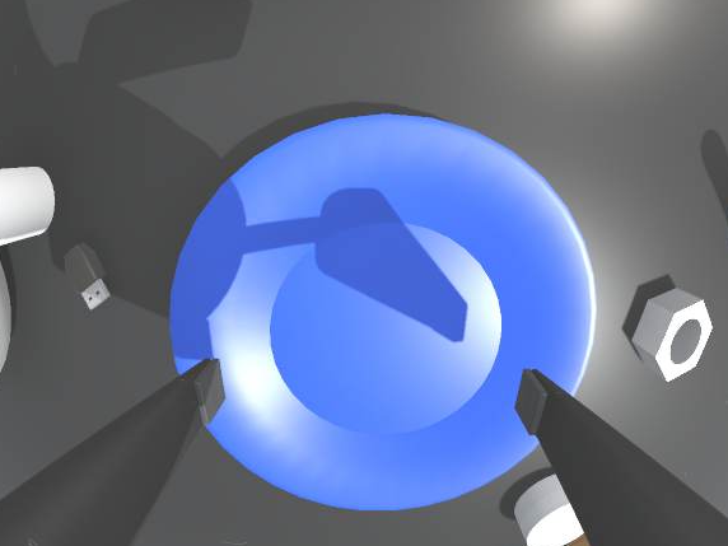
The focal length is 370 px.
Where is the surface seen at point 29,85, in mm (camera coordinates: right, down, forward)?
(-168, -94, 115)

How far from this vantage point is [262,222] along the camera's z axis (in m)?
0.12

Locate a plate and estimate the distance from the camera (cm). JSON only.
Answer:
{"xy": [382, 309], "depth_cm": 14.0}

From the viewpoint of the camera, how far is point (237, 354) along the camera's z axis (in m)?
0.14

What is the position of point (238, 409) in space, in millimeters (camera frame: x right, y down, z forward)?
(-52, 56, 140)

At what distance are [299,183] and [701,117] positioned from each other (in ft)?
0.65

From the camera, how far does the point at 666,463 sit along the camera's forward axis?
17.7 centimetres

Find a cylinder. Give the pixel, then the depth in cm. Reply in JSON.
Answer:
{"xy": [546, 516], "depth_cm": 15.0}

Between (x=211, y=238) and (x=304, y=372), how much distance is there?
0.214 feet

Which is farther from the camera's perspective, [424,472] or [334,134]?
[424,472]

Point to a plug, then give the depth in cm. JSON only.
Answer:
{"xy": [87, 274], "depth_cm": 13.1}

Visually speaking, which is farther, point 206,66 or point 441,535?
point 441,535

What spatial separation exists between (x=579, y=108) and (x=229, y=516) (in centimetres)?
27.5

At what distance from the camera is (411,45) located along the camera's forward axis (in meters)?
0.12

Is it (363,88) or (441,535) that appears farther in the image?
(441,535)

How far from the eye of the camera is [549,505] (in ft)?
0.50

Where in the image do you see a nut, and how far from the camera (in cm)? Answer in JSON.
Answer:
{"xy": [663, 329], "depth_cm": 13.0}

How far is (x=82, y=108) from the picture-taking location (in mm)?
121

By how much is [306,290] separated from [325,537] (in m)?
0.16

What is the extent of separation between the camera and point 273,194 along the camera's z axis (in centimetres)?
11.8

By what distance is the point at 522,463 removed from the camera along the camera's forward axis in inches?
6.60
